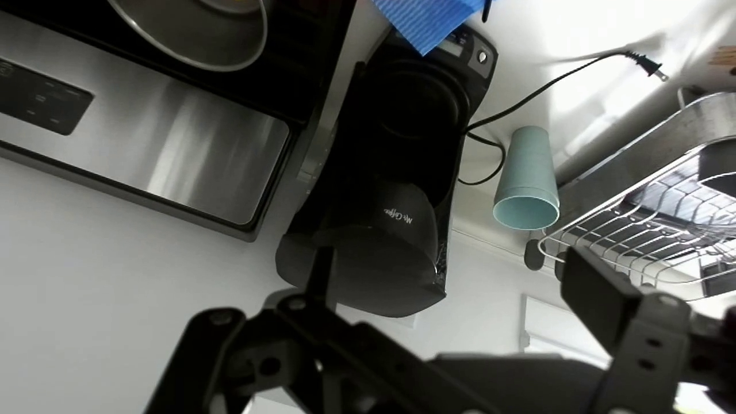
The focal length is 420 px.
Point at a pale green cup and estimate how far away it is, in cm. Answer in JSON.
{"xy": [526, 167], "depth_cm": 59.7}
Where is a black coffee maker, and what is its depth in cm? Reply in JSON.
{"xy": [379, 230], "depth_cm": 42.7}
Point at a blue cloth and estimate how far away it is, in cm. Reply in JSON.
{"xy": [428, 20], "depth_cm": 51.1}
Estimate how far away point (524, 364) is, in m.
0.094
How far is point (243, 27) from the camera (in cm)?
53.2
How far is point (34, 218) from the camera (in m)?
0.571
